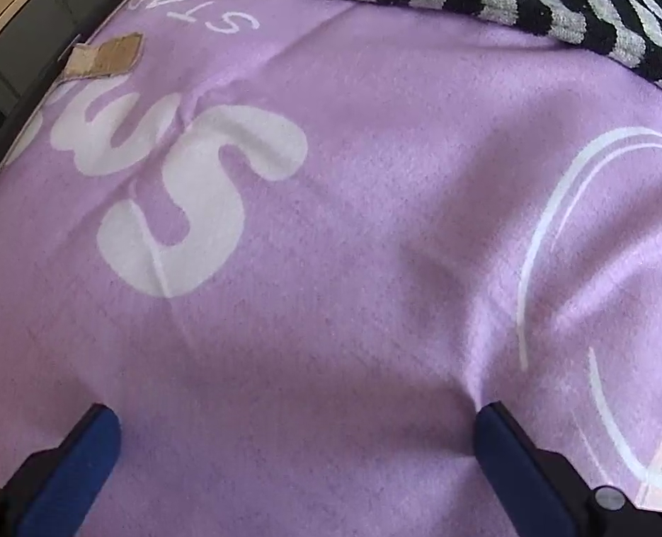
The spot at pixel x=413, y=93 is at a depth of 13.9 centimetres.
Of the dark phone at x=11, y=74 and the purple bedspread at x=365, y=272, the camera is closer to the purple bedspread.
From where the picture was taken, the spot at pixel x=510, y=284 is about 11.8 centimetres away.
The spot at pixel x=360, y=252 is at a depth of 12.3 centimetres.
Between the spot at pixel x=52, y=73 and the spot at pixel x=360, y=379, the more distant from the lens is the spot at pixel x=52, y=73.
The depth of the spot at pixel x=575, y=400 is 10.7 centimetres.
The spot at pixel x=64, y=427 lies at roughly 10.7 centimetres from the camera.
